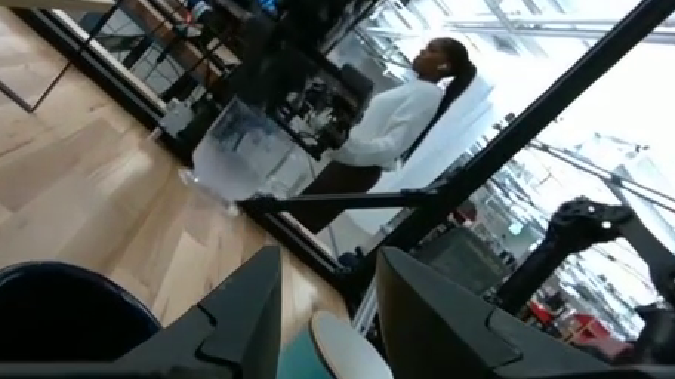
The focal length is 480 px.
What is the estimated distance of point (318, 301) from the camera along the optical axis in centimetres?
74.1

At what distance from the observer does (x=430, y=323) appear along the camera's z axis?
7.8cm

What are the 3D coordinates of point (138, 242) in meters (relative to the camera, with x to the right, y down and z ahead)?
(-0.196, 0.052, 0.456)

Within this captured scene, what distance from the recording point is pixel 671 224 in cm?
413.4

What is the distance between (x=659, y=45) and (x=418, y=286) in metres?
4.096

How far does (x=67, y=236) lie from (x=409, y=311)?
37.2cm

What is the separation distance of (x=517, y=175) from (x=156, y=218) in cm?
439.3

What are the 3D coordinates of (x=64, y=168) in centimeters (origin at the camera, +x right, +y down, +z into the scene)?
(-27.0, -2.1, 44.9)

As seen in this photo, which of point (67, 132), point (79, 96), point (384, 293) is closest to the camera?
point (384, 293)

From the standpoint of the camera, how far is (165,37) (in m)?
1.670

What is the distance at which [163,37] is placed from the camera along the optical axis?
1.668 m

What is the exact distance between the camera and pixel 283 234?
2.654 ft

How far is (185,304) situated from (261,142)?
16.9cm

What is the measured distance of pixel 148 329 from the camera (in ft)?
0.776

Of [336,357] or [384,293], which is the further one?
[336,357]

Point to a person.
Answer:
(409, 111)

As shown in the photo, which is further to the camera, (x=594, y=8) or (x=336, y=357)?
(x=594, y=8)

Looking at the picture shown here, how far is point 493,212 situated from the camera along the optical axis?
445.7 centimetres
